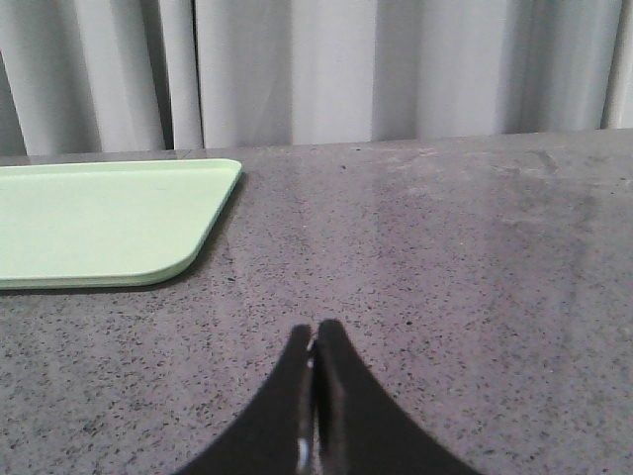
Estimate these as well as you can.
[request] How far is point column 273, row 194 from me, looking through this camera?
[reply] Roughly 0.482 m
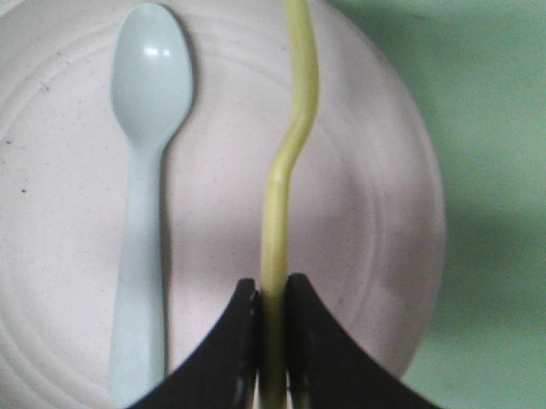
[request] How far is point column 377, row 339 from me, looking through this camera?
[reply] Roughly 0.153 m
